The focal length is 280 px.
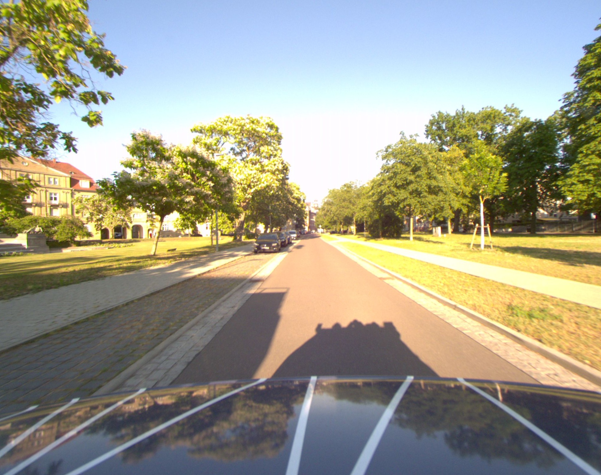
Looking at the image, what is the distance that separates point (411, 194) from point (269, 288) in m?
17.5

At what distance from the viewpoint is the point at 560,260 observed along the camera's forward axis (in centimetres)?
1039

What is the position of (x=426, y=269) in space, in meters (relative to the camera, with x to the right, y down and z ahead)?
(4.70, 1.17, 10.36)

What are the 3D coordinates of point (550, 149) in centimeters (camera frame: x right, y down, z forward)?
(3352, -1172, 3629)

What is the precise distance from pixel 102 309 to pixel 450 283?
8.70 metres

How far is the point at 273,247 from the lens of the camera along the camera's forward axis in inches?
773

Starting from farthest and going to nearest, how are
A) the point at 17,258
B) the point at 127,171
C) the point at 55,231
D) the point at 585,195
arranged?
the point at 55,231 > the point at 17,258 > the point at 585,195 > the point at 127,171

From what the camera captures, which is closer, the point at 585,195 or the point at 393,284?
the point at 393,284

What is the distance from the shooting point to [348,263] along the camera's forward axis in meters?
13.9

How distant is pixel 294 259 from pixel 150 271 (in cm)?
756

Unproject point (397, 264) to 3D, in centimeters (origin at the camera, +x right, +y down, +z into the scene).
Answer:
(426, 118, 1221)

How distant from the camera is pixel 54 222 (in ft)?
183

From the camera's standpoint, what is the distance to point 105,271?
35.7 feet

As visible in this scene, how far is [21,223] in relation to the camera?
51400 millimetres

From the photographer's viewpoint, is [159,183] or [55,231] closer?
[159,183]

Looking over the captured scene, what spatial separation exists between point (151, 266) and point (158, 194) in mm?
3517

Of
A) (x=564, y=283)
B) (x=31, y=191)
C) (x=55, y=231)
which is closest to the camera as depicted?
(x=564, y=283)

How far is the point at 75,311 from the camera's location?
247 inches

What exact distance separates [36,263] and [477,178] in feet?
109

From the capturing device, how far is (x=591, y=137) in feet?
61.5

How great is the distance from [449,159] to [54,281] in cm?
4320

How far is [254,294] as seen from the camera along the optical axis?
26.2ft

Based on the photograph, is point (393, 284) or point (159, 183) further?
point (159, 183)
